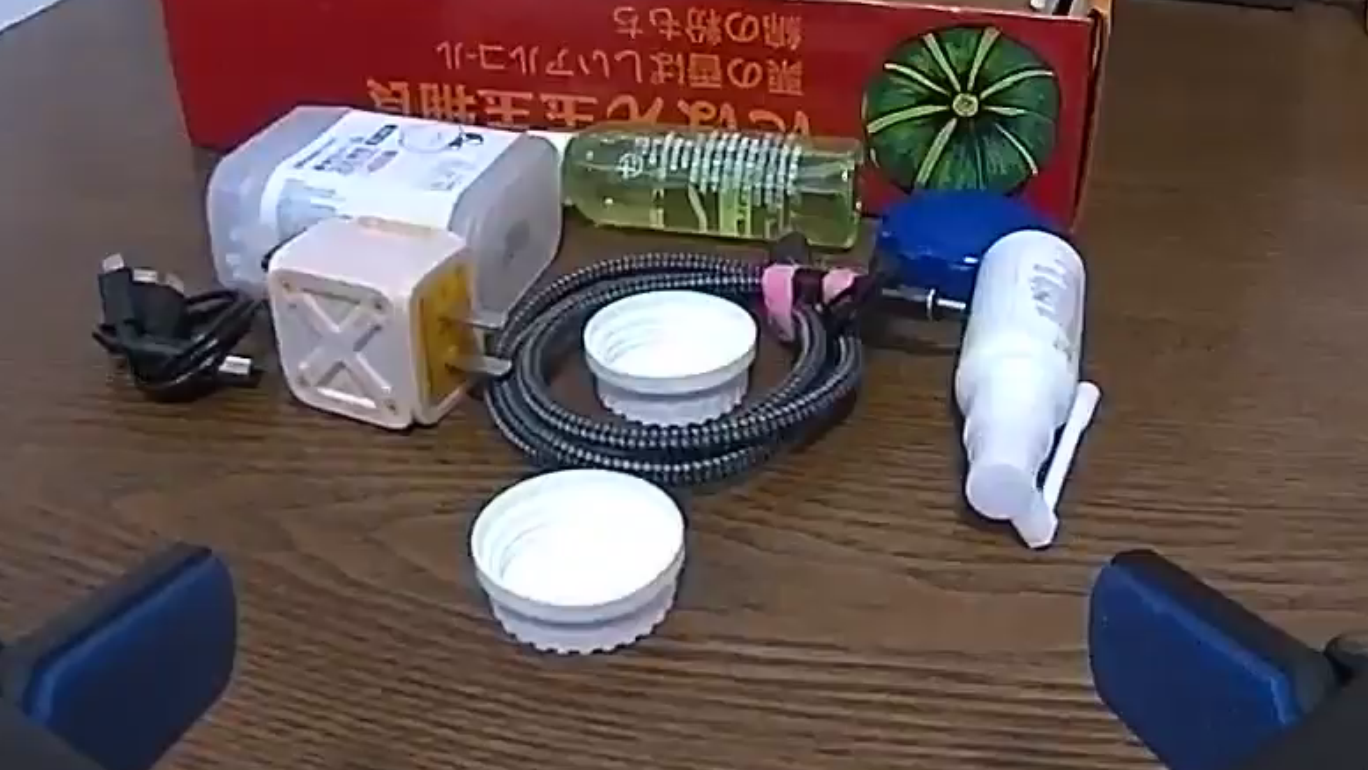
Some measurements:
Input: Does the white cap near (579, 557) measure less than 1.6 centimetres in width?
Output: no
Input: In the frame, which way do you look from the red cardboard box near (924, 15) to find the green bottle near (668, 181): down or up?
Output: down
Input: which way does the white cap near (579, 557) need to move to get to the red cardboard box near (924, 15)? left or right?
Output: right
Input: which way does the green bottle near (668, 181) need to move to get to the red cardboard box near (924, 15)? left or right?
Output: right
Input: For the white cap near (579, 557) to reach the green bottle near (668, 181), which depth direction relative to the camera is needed: farther or closer?
Output: farther
Input: With respect to the image's vertical axis, is the white cap near (579, 557) displaced down or up from the green bottle near (668, 181)?
Output: down
